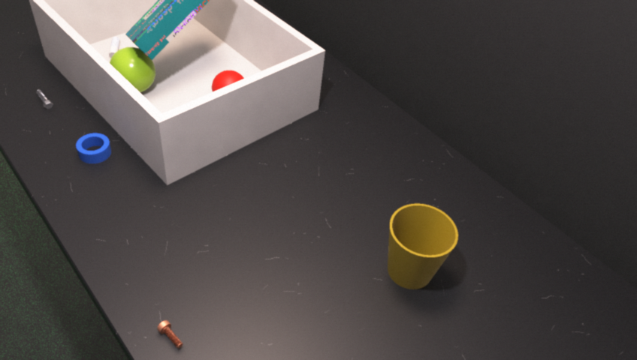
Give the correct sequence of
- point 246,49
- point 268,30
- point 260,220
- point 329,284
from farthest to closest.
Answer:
1. point 246,49
2. point 268,30
3. point 260,220
4. point 329,284

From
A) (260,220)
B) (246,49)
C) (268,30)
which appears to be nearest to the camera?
(260,220)

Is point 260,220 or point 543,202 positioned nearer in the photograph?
point 260,220

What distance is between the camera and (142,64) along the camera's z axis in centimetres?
93.8

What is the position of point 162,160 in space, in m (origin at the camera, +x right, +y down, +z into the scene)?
(-0.220, -0.028, 0.816)

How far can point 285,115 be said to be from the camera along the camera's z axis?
0.949 m

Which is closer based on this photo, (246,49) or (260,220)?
(260,220)

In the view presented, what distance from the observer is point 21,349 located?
151.1 centimetres

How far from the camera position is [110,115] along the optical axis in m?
0.908

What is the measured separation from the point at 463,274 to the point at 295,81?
38.9cm

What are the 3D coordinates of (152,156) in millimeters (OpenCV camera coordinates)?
(-242, -34, 843)

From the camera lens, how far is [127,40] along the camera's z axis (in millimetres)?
1090

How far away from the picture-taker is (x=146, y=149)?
0.850 m

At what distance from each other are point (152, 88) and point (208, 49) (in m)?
0.153

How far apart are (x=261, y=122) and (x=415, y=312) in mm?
381

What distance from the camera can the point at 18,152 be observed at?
86.7 cm

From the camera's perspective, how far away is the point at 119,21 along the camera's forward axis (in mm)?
1085

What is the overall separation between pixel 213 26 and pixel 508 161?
0.612 meters

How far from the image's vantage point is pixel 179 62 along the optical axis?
105.7 centimetres

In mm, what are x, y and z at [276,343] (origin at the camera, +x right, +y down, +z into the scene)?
(-50, 195, 689)

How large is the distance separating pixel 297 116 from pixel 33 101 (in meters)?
0.433

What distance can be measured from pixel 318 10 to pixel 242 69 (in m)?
0.335

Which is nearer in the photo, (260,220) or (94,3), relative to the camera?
(260,220)
